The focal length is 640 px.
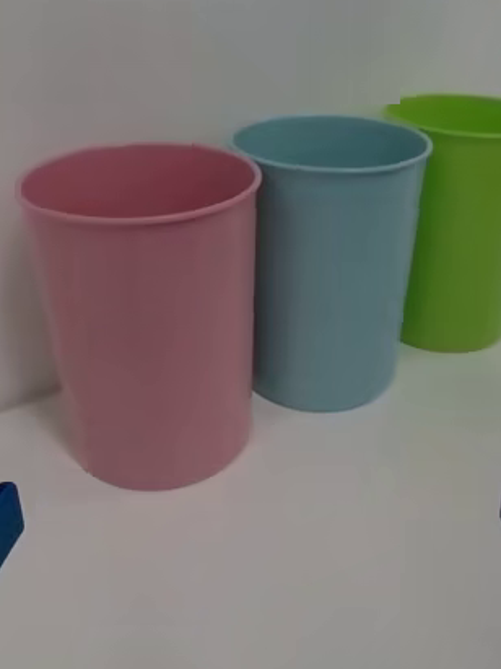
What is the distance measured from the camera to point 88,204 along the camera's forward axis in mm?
495

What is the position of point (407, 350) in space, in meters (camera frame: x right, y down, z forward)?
(0.159, 0.016, 0.645)

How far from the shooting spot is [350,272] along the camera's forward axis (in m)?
0.493

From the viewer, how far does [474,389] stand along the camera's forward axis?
0.589 m

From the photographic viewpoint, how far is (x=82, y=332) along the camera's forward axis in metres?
0.421

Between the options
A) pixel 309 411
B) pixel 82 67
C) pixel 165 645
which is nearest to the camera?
pixel 165 645

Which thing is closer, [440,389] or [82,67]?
[82,67]

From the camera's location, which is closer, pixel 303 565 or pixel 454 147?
pixel 303 565

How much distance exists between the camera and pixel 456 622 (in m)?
0.390

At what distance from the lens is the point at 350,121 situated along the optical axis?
1.877ft

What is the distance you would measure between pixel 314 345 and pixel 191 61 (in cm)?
25.4

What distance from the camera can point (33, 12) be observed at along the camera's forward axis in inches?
17.35

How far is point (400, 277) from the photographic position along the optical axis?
0.528 metres

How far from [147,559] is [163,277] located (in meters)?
0.194

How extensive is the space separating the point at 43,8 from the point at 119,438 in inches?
12.15

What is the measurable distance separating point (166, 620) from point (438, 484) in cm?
22.5

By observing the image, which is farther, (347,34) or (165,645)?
(347,34)

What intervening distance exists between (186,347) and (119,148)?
0.176m

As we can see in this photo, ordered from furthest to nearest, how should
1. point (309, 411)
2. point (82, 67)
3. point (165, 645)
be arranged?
point (309, 411) → point (82, 67) → point (165, 645)

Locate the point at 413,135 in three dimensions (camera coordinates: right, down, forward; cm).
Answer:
(13.8, -16.8, 53.0)

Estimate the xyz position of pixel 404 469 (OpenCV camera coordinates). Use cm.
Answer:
(12.2, 10.7, 50.6)

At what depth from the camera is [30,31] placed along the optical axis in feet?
1.461

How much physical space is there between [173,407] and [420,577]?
201mm
